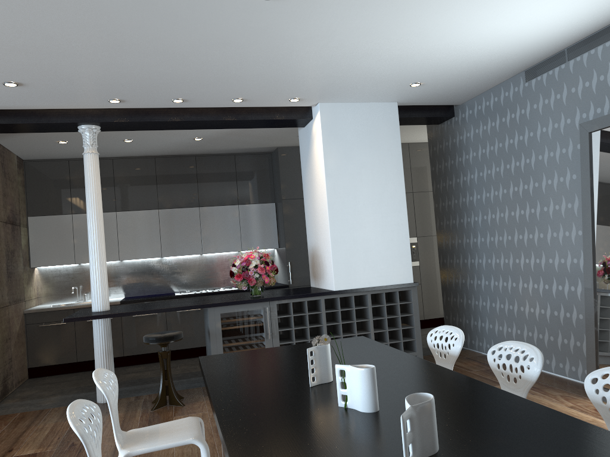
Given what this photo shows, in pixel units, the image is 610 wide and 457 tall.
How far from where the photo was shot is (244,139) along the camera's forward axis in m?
7.31

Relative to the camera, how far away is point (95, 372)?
284cm

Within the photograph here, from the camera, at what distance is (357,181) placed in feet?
19.2

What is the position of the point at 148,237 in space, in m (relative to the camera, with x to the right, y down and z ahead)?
(-2.32, 0.14, 7.82)

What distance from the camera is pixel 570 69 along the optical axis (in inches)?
183

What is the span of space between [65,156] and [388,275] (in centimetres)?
487

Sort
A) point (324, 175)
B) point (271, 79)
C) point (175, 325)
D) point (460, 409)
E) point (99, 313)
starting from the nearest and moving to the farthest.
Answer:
1. point (460, 409)
2. point (271, 79)
3. point (99, 313)
4. point (324, 175)
5. point (175, 325)

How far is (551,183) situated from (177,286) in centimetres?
557

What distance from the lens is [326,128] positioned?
5.79 metres

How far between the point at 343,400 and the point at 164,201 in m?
6.17

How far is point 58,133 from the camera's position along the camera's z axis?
20.3 feet

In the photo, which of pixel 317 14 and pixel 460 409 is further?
pixel 317 14

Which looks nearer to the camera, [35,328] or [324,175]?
[324,175]

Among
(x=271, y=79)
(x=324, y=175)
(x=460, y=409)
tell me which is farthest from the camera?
(x=324, y=175)

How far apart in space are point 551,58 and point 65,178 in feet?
21.0

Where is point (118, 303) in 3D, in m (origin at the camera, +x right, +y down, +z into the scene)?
(-2.56, 1.04, 7.26)

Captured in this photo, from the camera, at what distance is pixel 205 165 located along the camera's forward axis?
810 cm

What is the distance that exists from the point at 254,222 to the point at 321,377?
5.75m

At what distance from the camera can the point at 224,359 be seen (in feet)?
11.3

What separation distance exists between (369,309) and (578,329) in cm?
205

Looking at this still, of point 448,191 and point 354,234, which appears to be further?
point 448,191

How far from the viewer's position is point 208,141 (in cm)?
724

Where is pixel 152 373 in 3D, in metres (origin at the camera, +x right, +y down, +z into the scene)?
(-1.94, 1.84, 6.70)
